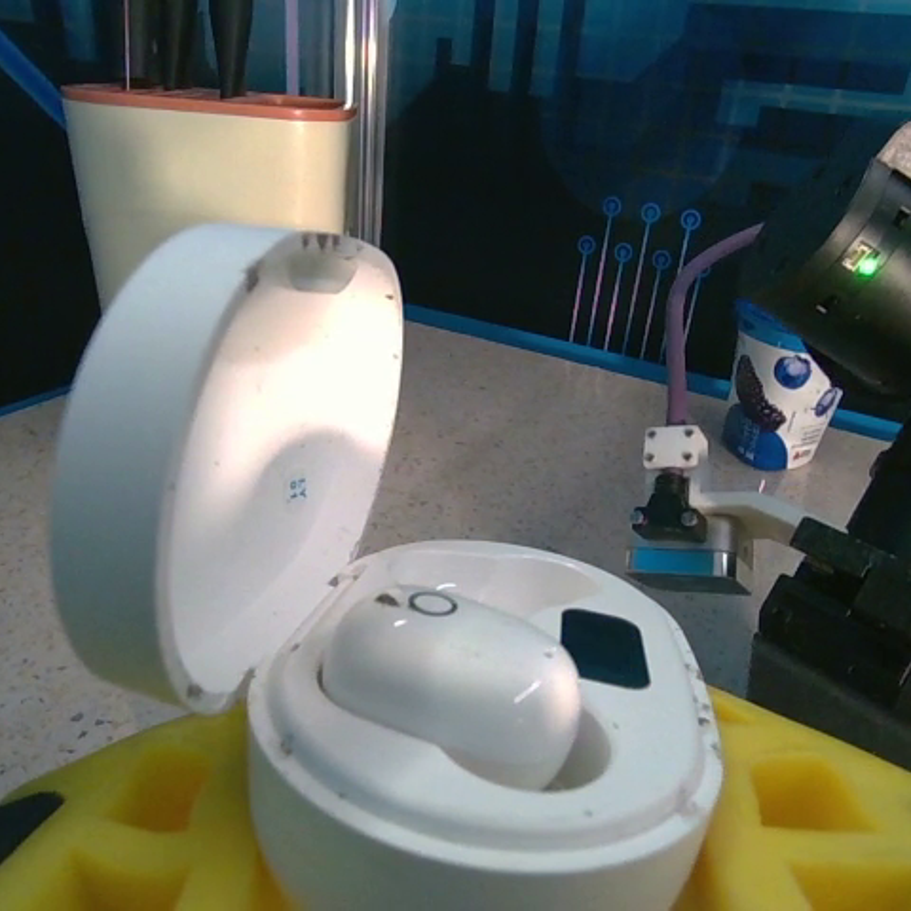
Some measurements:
Operator: Would turning the camera to the left make the charging case @ <226, 427> drift toward the edge of the frame?
Robot: no
Operator: Imagine arms parked at each side of the frame. Which arm, right or left, would need to stretch more to reach the charging case @ <226, 427>?
Robot: right
